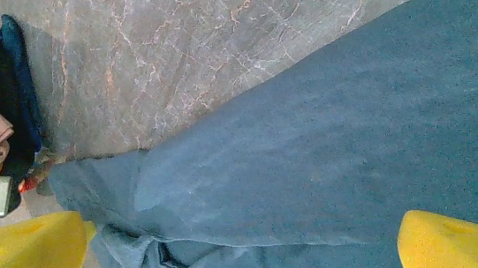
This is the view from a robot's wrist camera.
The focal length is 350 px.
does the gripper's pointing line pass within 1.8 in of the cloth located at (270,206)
No.
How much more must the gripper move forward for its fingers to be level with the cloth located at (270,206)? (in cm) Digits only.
11.9
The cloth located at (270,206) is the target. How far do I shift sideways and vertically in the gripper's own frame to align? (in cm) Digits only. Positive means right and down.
2.1, 10.5
